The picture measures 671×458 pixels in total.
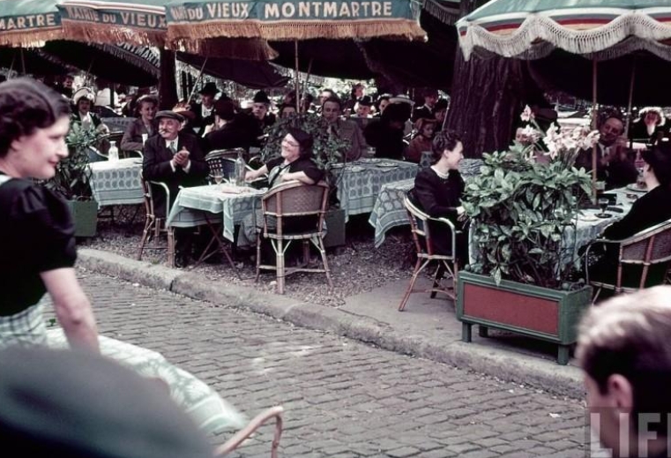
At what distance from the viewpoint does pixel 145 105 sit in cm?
1308

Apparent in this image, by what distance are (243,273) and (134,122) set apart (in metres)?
4.43

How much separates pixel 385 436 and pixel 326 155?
17.9 ft

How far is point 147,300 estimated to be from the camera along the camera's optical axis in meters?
9.02

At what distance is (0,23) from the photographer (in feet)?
47.1

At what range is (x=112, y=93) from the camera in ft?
97.1

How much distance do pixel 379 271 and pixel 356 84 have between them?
21.5m

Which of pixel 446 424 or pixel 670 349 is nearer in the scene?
pixel 670 349

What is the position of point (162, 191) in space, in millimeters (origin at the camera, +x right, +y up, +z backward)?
(-1771, 389, -10313)

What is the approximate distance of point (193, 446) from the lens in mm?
1037

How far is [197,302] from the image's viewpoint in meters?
8.98

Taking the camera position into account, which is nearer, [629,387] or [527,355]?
[629,387]

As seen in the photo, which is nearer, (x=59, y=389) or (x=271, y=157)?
(x=59, y=389)

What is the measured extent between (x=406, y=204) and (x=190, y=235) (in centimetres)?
272

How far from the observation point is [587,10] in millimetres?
7531

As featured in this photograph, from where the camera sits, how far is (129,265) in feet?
32.8

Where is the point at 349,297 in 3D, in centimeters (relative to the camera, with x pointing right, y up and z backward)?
(12, -60, -872)

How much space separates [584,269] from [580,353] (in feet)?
19.0

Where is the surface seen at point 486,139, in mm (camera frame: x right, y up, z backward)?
(1660, 980, -11068)

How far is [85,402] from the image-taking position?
0.98 m

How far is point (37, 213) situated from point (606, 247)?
538 centimetres

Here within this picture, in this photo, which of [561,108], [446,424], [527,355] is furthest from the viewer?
[561,108]

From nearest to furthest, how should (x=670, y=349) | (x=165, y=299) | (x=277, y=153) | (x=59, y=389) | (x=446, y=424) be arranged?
(x=59, y=389) → (x=670, y=349) → (x=446, y=424) → (x=165, y=299) → (x=277, y=153)
